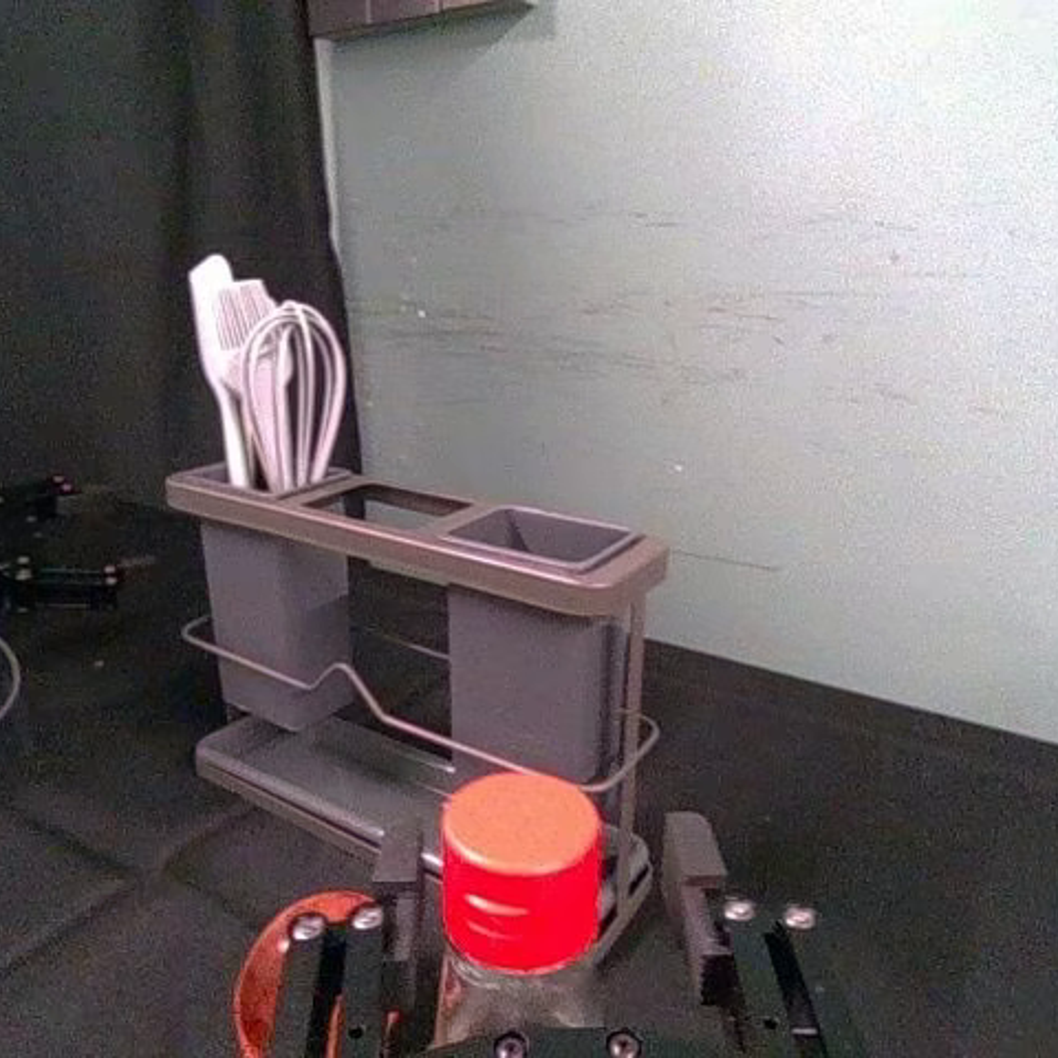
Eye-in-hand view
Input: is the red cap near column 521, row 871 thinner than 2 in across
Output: Yes.
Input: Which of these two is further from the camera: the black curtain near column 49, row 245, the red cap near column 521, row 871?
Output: The black curtain lies farther out.
